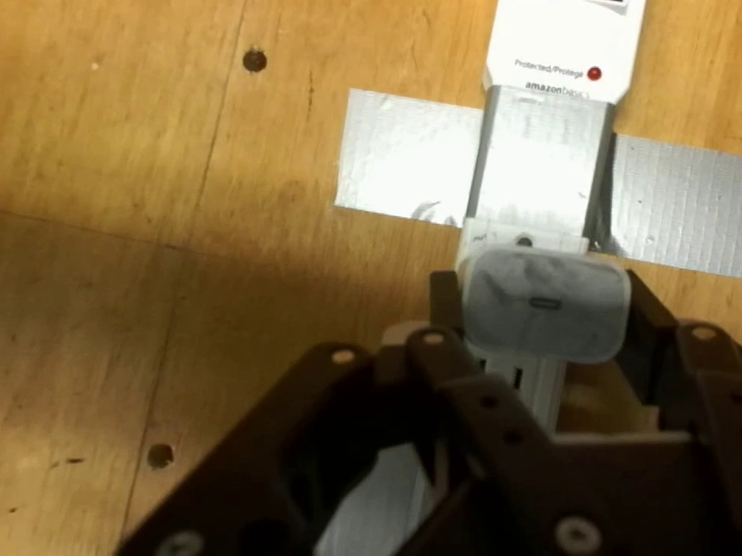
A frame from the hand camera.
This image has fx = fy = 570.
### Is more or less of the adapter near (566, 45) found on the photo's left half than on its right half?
less

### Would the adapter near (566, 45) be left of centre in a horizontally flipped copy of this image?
yes

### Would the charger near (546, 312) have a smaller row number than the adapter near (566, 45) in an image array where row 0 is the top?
no

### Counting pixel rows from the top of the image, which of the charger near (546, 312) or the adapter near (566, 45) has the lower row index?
the adapter

